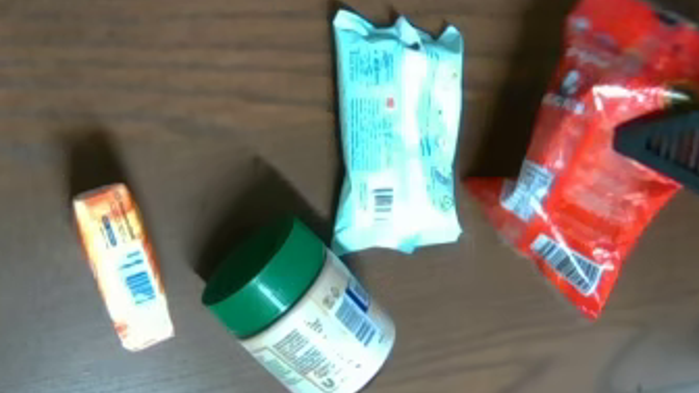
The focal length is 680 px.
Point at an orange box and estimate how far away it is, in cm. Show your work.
Location: (123, 263)
Opposite edges: (96, 190), (153, 344)
Apparent size = √((153 − 96)² + (344 − 190)²) = 164 px
Actual size ≈ 7.5 cm
Depth = focal length × actual size ÷ apparent size = 680 × 7.5 ÷ 164 = 31.1 cm
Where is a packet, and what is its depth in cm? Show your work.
Location: (400, 65)
Opposite edges: (398, 19), (398, 248)
Apparent size = 248 − 19 = 229 px
Actual size ≈ 13.0 cm
Depth = focal length × actual size ÷ apparent size = 680 × 13.0 ÷ 229 = 38.6 cm
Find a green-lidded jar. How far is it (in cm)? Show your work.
Location: (286, 296)
Opposite edges: (257, 359), (347, 269)
Apparent size = √((347 − 257)² + (359 − 269)²) = 127 px
Actual size ≈ 6.2 cm
Depth = focal length × actual size ÷ apparent size = 680 × 6.2 ÷ 127 = 33.2 cm
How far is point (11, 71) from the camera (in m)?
0.329
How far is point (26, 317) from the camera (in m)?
0.342
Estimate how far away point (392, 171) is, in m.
0.378
